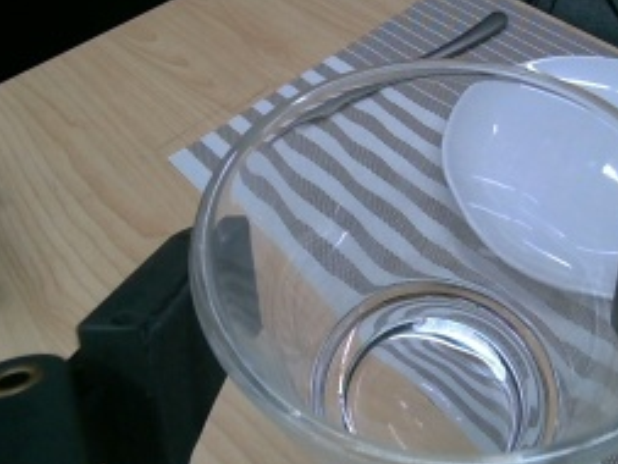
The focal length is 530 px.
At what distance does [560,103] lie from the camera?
0.091 m

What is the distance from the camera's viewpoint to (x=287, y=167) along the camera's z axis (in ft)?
0.340

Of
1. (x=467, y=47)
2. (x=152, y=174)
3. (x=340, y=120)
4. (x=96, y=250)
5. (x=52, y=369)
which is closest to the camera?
(x=52, y=369)

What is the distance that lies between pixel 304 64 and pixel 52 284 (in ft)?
0.754

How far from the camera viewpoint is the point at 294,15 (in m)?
0.454

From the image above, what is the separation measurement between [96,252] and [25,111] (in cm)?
15.8

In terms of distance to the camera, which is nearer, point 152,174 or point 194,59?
point 152,174

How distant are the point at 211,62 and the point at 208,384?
0.386 metres

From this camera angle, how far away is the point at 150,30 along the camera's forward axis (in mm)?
467

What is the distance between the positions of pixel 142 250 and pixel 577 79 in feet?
1.017

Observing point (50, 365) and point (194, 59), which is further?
point (194, 59)

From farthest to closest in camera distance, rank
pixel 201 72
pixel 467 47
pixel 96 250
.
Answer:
pixel 201 72 > pixel 467 47 > pixel 96 250

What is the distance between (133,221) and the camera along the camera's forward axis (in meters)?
0.352

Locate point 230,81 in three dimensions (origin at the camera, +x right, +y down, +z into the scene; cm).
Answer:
(-5.8, -11.5, 41.4)

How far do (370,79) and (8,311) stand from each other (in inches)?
11.67

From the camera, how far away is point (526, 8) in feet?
1.377

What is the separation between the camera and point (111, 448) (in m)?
0.072

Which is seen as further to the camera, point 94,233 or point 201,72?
point 201,72

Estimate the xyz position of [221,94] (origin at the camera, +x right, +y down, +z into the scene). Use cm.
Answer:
(-6.4, -10.4, 40.7)

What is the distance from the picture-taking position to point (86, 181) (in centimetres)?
37.7

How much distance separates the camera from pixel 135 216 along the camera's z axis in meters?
0.354

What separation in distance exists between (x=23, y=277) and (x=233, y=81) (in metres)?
0.193

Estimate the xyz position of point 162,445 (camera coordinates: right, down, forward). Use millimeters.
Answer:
(-18, 27, 72)
